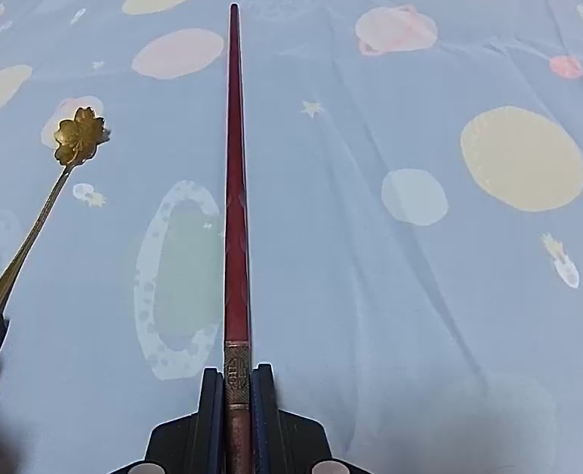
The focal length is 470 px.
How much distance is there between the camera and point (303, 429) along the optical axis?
9.1 cm

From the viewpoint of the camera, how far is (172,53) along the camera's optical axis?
0.22m

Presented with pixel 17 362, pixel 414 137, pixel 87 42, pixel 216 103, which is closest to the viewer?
pixel 17 362

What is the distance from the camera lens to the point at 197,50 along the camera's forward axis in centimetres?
22.2

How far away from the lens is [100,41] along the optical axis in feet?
0.81

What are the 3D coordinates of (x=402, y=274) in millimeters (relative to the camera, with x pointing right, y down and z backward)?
(34, 11, -139)

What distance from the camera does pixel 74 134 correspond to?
0.18 m

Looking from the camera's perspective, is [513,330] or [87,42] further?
[87,42]

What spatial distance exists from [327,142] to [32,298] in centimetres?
12.3

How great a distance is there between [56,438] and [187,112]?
0.457ft

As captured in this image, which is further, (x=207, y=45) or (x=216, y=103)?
(x=207, y=45)

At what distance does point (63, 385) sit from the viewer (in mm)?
129

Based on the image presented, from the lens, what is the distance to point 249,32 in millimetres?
225

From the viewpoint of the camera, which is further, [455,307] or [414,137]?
[414,137]

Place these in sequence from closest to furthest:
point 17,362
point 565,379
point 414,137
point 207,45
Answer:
point 565,379 < point 17,362 < point 414,137 < point 207,45

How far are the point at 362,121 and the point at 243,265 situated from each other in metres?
0.08

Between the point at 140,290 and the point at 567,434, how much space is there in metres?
0.14

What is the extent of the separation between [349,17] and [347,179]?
0.11 metres

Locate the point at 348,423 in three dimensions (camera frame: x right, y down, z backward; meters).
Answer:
(0.016, 0.048, -0.115)

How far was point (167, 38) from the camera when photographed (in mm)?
234

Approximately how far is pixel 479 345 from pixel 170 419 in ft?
0.29

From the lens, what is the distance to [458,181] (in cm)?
15.7

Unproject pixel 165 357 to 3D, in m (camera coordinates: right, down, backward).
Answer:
(-0.037, 0.035, -0.131)
